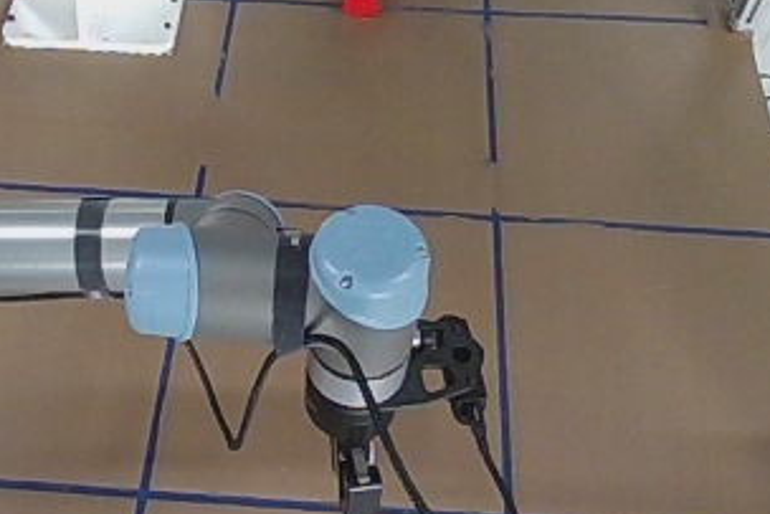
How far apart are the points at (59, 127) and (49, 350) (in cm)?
35.7
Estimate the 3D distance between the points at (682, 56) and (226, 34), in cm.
69.2
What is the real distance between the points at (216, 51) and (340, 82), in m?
0.20
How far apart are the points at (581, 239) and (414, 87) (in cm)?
33.8
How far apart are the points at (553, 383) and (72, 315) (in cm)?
58.7
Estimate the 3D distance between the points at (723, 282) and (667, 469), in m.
0.28
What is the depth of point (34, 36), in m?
1.42
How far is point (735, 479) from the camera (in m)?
1.03
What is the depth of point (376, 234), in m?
0.58
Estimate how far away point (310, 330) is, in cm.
59.7
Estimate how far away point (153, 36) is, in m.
1.41
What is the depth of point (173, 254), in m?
0.59
